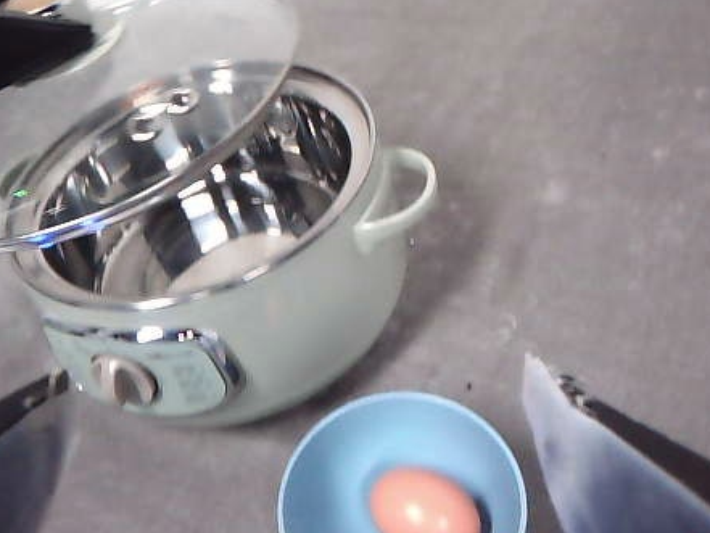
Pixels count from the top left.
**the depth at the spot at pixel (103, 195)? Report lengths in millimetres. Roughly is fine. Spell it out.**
four hundred eighty-one millimetres

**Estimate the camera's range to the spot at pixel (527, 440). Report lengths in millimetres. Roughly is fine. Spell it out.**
four hundred twenty-nine millimetres

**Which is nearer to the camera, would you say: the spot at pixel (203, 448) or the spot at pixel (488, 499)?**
the spot at pixel (488, 499)

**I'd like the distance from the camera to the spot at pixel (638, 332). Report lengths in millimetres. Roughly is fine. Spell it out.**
four hundred sixty-five millimetres

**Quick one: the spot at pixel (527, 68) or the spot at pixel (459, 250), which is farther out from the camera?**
the spot at pixel (527, 68)

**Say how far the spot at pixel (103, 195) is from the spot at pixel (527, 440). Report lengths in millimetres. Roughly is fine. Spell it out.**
three hundred eleven millimetres

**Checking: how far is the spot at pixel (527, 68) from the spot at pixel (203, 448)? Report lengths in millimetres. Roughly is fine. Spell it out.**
four hundred fifty-one millimetres

